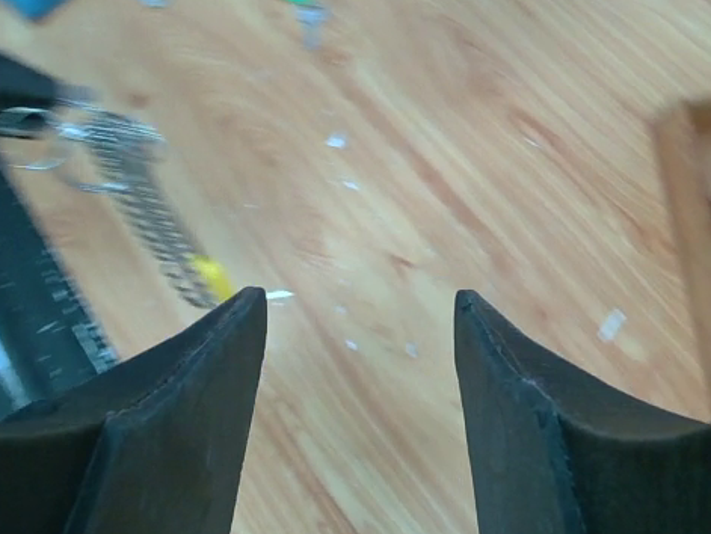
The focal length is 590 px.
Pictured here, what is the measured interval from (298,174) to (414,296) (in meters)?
0.14

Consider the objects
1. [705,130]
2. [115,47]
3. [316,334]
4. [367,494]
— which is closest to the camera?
[367,494]

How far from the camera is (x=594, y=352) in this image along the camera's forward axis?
412 mm

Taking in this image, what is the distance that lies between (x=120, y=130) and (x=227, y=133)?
12.13 inches

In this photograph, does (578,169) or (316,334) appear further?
(578,169)

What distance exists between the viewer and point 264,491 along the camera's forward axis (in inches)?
15.54

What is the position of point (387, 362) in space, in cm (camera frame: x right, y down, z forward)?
(2.3, 6.7, 41.7)

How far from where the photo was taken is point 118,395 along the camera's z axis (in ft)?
0.28

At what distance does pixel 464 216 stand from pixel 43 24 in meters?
0.42

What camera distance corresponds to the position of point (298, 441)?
0.40 metres

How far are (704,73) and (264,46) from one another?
38.4 cm

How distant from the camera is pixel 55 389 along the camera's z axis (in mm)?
421

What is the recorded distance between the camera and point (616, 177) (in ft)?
1.49

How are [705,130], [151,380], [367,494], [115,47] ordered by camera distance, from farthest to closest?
[115,47], [705,130], [367,494], [151,380]

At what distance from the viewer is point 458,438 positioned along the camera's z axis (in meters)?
0.40

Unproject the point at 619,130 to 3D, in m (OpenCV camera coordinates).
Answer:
(0.219, -0.113, 0.468)

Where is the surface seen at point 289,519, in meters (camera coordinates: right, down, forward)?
(-0.042, 0.161, 0.388)

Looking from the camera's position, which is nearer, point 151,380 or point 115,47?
point 151,380

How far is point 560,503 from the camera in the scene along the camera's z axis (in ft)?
0.21

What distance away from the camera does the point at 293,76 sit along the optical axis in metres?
0.50

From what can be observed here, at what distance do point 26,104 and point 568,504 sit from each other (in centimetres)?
17.4

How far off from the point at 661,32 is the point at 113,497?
57.5 cm

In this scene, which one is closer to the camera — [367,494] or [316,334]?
[367,494]
